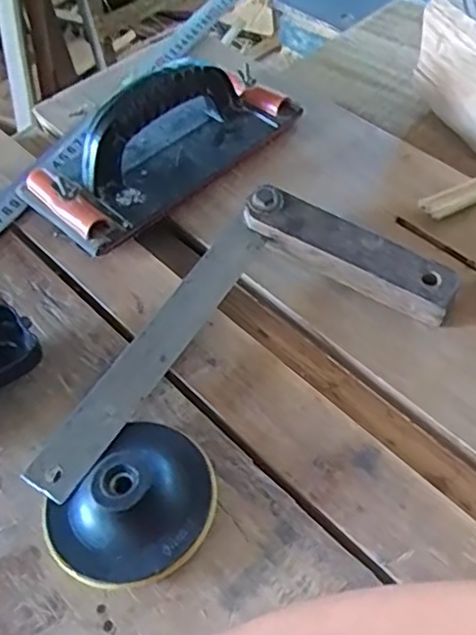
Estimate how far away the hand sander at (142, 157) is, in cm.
49.1
